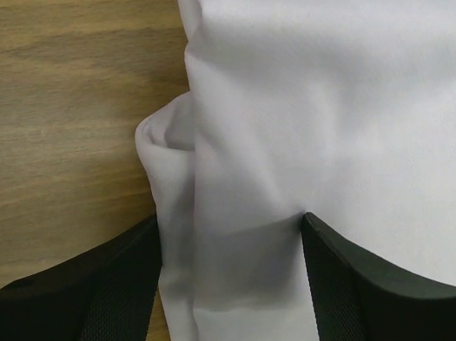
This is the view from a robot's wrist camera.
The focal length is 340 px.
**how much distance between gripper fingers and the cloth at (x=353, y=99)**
Approximately 0.072 metres

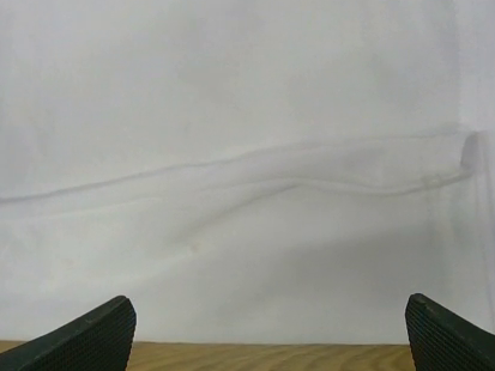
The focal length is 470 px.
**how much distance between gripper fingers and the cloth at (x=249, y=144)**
Approximately 0.106 metres

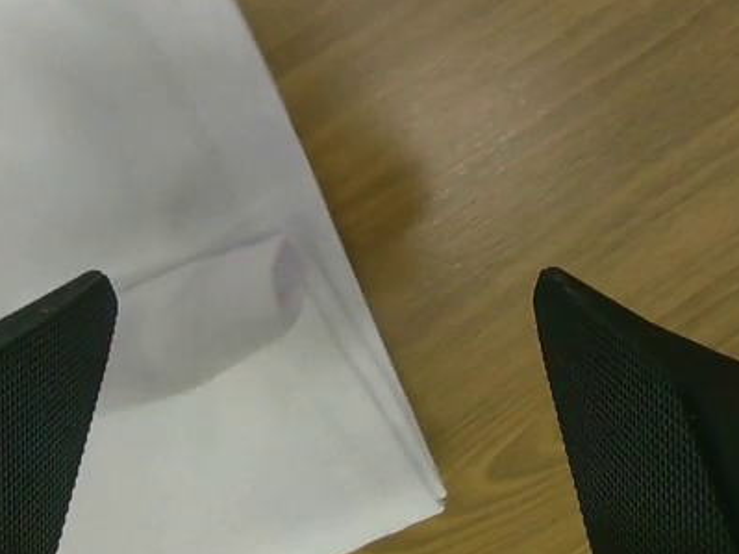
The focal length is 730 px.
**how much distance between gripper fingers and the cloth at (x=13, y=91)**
Approximately 0.082 metres

